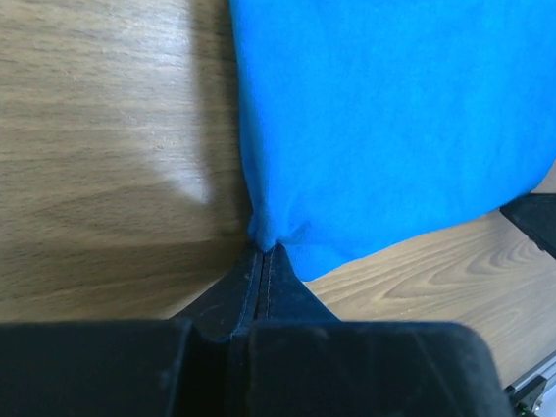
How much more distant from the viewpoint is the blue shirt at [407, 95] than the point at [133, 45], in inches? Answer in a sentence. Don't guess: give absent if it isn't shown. Subtracting the depth of the point at [133, 45] from that of the blue shirt at [407, 95] gives 2 inches.
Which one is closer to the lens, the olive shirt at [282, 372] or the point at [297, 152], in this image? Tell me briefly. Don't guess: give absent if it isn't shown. absent
